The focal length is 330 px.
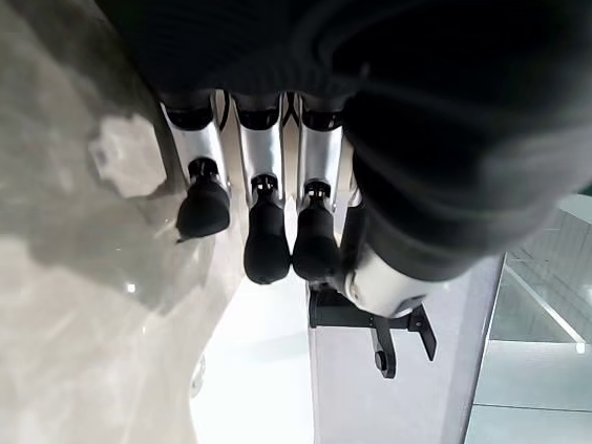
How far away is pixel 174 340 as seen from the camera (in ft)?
0.33

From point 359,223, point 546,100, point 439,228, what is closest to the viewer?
point 546,100

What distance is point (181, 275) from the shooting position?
0.11 meters

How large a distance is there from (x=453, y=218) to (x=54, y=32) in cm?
9.9

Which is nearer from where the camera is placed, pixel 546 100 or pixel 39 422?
pixel 546 100

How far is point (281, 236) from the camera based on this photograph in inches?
5.16

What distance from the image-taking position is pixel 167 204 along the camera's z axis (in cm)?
11.7

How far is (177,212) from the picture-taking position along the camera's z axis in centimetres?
11.4

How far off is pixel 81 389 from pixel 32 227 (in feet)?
0.12

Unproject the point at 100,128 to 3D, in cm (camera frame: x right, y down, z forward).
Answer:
(-5.4, -2.6, 9.2)

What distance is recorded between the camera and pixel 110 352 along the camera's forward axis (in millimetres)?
81

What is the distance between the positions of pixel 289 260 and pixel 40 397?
0.266 ft

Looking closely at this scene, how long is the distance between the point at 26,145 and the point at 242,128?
0.204ft

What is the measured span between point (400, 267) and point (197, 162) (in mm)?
80

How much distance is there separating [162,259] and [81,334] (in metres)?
0.03

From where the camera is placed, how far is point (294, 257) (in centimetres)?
12.2

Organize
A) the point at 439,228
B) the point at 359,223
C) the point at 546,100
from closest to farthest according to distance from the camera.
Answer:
the point at 546,100 < the point at 439,228 < the point at 359,223

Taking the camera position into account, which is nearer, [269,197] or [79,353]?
[79,353]

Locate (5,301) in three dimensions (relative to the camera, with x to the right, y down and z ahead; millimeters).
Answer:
(-55, 15, 61)

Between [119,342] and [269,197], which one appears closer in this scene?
[119,342]

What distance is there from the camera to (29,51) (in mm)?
77

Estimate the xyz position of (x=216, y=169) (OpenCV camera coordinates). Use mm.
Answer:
(-30, -20, 124)

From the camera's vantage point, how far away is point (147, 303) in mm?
91
